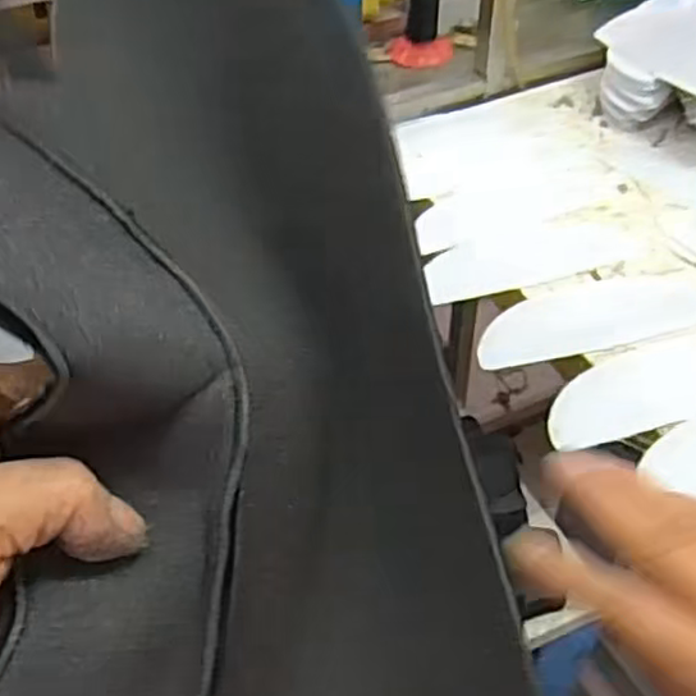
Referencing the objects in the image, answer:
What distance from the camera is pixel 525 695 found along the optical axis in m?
0.256

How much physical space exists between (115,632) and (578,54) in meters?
0.803

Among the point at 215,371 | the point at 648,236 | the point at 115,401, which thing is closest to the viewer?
the point at 115,401

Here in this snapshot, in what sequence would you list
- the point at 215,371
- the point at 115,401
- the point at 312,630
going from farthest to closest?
the point at 312,630
the point at 215,371
the point at 115,401

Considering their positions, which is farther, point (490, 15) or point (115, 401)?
point (490, 15)

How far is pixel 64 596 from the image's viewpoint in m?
0.209

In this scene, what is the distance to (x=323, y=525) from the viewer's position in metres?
0.293

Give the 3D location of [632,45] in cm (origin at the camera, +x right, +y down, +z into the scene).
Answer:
(27.1, -28.8, 82.0)

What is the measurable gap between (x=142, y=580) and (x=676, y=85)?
0.724m

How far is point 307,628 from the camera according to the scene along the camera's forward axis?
11.27 inches

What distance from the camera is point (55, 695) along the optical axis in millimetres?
204

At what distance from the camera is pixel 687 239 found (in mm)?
705

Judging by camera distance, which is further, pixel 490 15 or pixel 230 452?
pixel 490 15

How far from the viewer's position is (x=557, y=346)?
61.4cm

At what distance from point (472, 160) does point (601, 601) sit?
545mm

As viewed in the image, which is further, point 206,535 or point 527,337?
point 527,337

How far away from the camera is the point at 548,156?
2.572 feet

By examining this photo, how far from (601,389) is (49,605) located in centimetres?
44.8

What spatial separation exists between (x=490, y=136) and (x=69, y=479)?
2.224 ft

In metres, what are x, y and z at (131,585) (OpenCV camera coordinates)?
(-0.060, 0.065, 0.222)

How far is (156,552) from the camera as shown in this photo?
22.9 cm

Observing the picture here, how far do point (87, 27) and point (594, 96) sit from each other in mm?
691

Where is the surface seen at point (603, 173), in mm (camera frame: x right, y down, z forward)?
(230, -157, 768)
